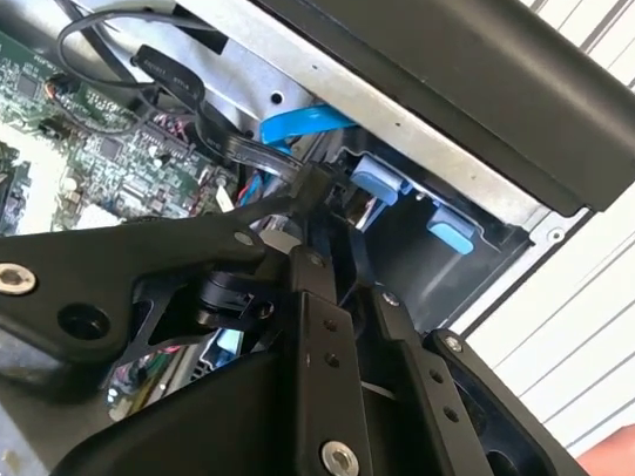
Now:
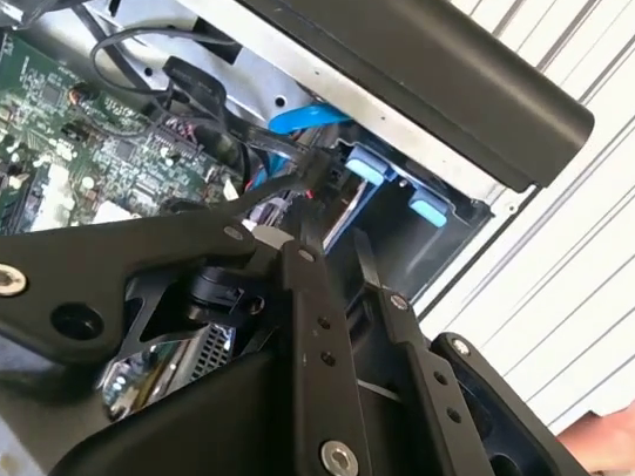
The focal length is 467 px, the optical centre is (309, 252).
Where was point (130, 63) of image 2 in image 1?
[114, 52]
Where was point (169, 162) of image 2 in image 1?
[158, 162]
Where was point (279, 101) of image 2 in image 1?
[276, 98]
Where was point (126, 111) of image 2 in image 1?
[110, 106]
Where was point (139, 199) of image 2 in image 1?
[126, 203]
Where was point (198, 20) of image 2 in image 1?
[175, 3]
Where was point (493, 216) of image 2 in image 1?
[533, 244]
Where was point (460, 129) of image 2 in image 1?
[496, 139]
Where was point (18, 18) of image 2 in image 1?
out of view
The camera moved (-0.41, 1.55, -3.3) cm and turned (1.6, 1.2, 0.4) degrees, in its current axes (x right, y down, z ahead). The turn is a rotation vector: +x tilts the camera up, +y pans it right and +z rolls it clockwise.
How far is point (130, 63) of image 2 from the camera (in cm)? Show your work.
In image 1: (114, 52)
Lens distortion: small
With the camera's turn undone = (114, 52) rotated by (-1.6, -1.2, -0.4) degrees = (103, 67)
Shift in x = 103 - 130 = -27 px
Pixels from centre = 103 - 309 = -206 px
Depth = (focal length * move right - pixels from centre * move ahead) / shift = (467 * (-0.41) - (-206) * (-3.3)) / (-27) = (-191.47 - 679.8) / (-27) = -871.27 / (-27) = 32.3 cm
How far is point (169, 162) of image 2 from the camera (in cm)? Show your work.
In image 1: (158, 162)
Lens distortion: small
With the camera's turn undone = (158, 162) rotated by (-1.6, -1.2, -0.4) degrees = (147, 176)
Shift in x = 147 - 169 = -22 px
Pixels from centre = 147 - 309 = -162 px
Depth = (focal length * move right - pixels from centre * move ahead) / shift = (467 * (-0.41) - (-162) * (-3.3)) / (-22) = (-191.47 - 534.6) / (-22) = -726.07 / (-22) = 33.0 cm
